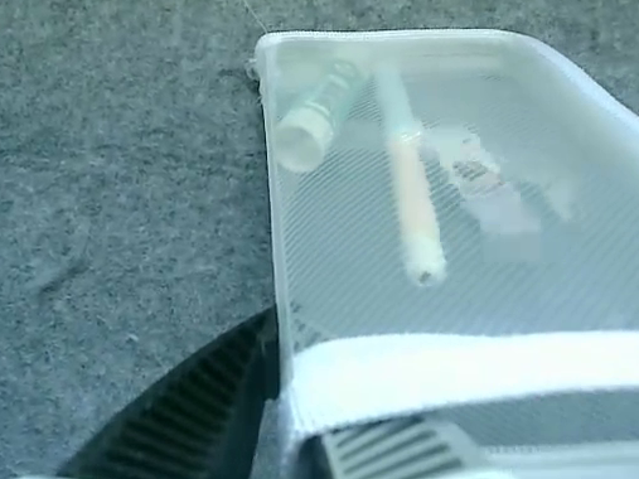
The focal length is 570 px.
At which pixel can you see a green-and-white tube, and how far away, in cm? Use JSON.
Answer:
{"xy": [319, 110], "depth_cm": 25.1}

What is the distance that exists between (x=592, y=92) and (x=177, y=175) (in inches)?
7.64

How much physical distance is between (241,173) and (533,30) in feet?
0.499

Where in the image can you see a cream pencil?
(411, 192)

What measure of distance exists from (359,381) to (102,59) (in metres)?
0.231

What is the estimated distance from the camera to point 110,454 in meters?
0.088

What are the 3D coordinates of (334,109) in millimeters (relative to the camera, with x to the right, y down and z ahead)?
(7, -58, 253)

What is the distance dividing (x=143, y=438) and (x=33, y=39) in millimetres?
246

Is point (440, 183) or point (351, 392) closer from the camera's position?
point (351, 392)

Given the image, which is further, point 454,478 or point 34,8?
point 34,8

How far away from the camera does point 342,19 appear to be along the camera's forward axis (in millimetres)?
270

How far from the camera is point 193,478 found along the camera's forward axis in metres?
0.087

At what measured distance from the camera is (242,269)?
0.270 metres

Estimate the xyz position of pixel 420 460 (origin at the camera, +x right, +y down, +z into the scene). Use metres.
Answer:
(0.015, 0.034, 0.088)

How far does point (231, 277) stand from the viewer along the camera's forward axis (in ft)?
0.887

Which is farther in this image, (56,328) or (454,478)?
(56,328)

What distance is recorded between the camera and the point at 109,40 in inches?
10.68

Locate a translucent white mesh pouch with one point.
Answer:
(500, 256)

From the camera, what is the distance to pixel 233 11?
0.272 metres

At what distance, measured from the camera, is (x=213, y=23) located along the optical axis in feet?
0.891
